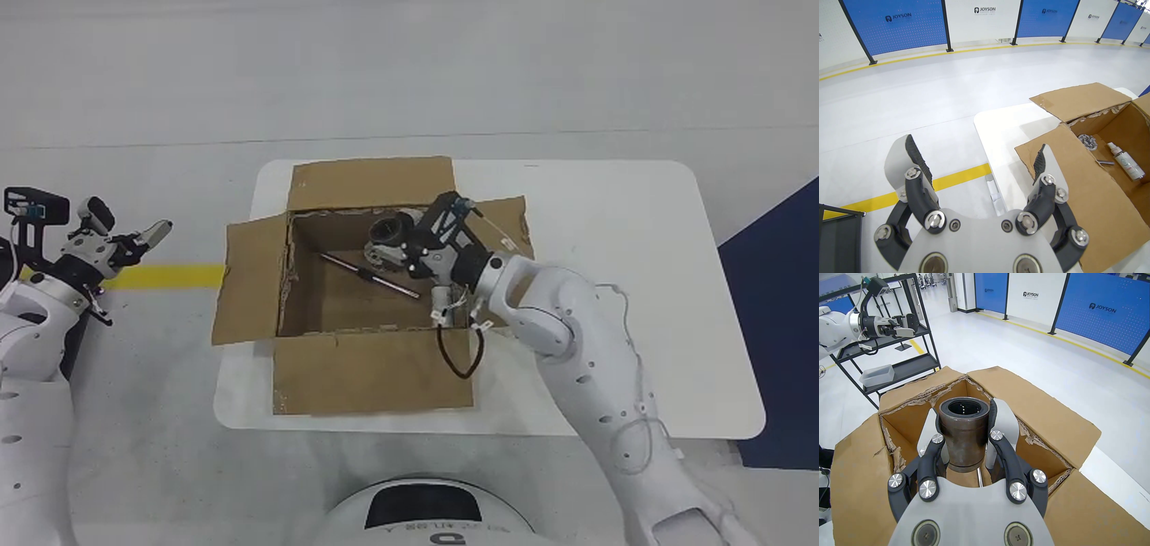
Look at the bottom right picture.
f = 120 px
What's the range from the camera to the point at column 1043, row 297? Tell me briefly. Answer: Roughly 2.27 metres.
ok so the point at column 1004, row 442 and the point at column 1017, row 323, which one is further away from the camera in this shot
Tell me briefly. Answer: Probably the point at column 1017, row 323.
How much extra distance from the camera does the point at column 883, row 361 have compared with the point at column 879, row 473? Tell me briefly. Answer: Around 1.86 metres, I think.
is the point at column 993, row 506 behind the point at column 1006, row 328 depth-wise
True or false? Answer: false
